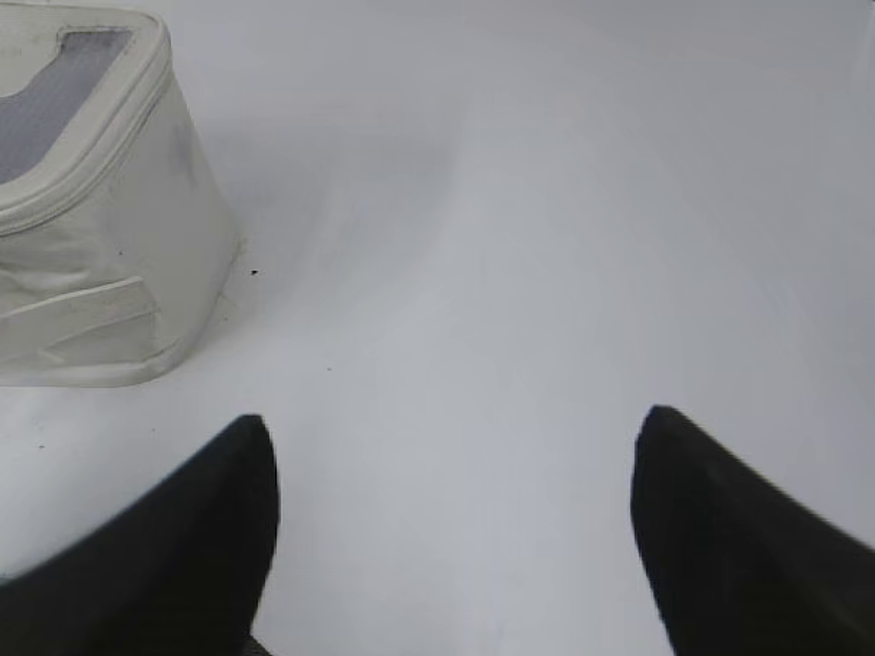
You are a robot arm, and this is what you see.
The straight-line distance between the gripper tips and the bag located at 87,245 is 26.8 cm.
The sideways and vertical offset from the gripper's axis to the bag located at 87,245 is 16.2 cm to the left and 2.9 cm down.
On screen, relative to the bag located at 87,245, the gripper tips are lower.
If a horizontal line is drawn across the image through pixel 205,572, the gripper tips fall above it.
